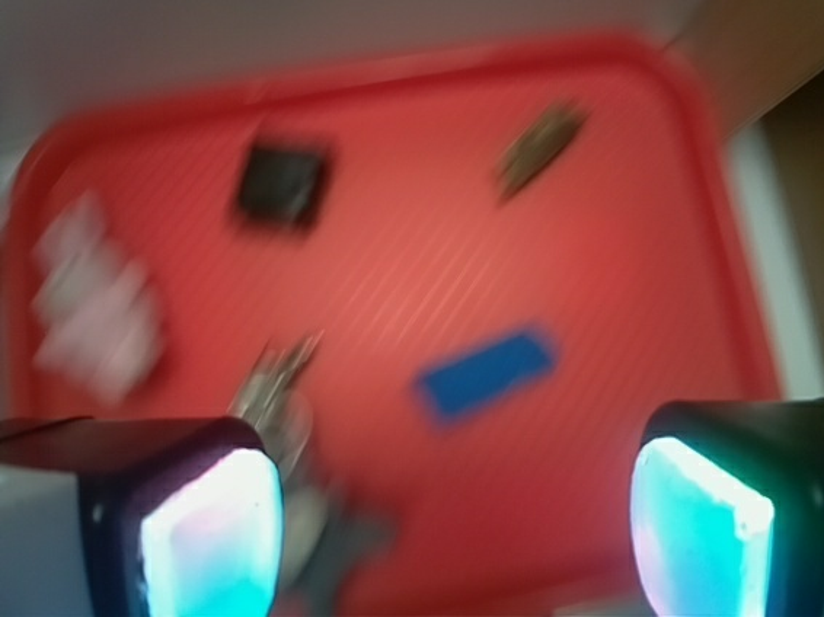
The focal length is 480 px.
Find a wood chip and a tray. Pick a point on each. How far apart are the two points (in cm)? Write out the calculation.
Wood chip: at (539, 146), depth ≈ 27.0 cm
Tray: at (612, 284), depth ≈ 26.6 cm
Offset in the image plane ≈ 8.7 cm
Depth offset = 27.0 - 26.6 = 0.4 cm
Straight-line distance = sqrt(offset in the image plane^2 + depth offset^2) = sqrt(8.7^2 + 0.4^2) = 8.7 cm
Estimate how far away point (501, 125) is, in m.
0.278
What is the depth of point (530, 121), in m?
0.279
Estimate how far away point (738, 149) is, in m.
0.282
